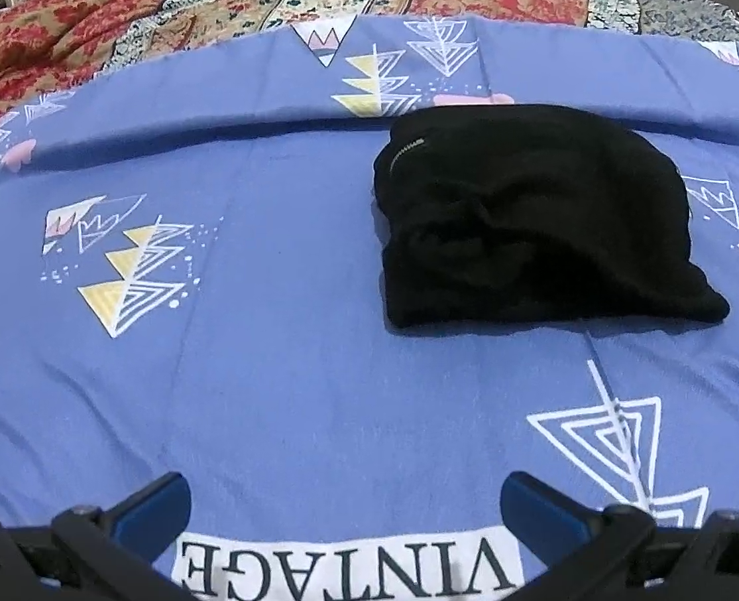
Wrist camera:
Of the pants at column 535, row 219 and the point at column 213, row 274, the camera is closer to the pants at column 535, row 219.
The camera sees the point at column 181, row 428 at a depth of 24.4 centimetres.
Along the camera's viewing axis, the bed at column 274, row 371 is 27.2 centimetres out.
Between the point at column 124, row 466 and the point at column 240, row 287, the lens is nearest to the point at column 124, row 466.
